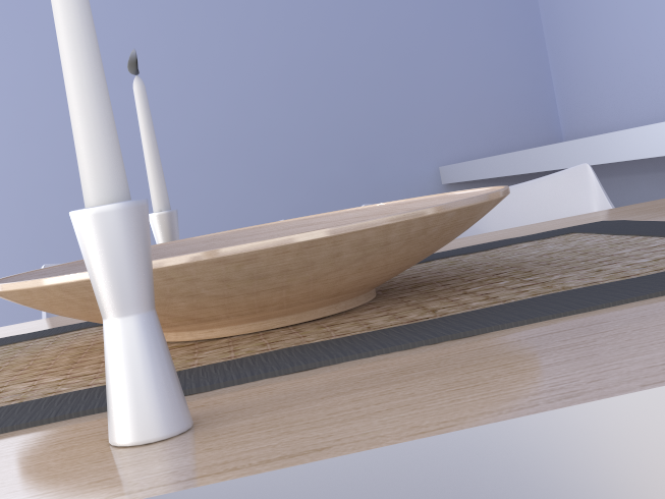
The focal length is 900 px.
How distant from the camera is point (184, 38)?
3.02 m

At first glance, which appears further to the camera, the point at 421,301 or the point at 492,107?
the point at 492,107

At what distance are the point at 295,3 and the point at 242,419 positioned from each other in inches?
108

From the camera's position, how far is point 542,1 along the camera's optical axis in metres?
3.16

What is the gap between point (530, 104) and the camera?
320 cm

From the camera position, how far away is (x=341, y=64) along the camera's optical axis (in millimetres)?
3099

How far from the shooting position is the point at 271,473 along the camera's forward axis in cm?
38

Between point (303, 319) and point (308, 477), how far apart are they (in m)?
0.39

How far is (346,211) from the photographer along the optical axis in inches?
42.7

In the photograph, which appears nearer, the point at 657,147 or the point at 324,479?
the point at 324,479

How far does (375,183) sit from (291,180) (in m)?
0.29

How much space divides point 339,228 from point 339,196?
2.49 m

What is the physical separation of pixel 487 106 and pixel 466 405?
2.86 meters

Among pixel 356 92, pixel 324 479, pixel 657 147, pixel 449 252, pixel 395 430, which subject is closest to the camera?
pixel 324 479

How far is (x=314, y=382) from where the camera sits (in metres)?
0.54

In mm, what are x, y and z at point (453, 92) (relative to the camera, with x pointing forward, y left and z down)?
(3161, -423, -551)

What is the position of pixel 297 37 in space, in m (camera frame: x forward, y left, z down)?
(3.07, 0.12, -0.73)

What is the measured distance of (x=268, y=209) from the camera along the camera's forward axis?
3079 mm

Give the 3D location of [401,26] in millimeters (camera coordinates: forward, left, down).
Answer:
(3126, -240, -774)

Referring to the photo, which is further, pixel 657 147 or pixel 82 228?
pixel 657 147

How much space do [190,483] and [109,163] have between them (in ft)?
0.57

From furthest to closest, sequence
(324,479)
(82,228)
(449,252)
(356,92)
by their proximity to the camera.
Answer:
(356,92) → (449,252) → (82,228) → (324,479)

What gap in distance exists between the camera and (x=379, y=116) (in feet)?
10.2
